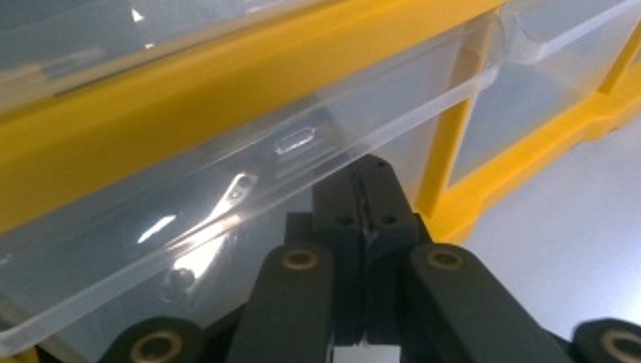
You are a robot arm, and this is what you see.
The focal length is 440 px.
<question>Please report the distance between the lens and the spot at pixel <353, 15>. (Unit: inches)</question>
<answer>2.9 in</answer>
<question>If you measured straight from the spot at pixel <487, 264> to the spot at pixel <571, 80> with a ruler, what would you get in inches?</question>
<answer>3.2 in</answer>
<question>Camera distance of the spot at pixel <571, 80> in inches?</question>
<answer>7.1 in</answer>
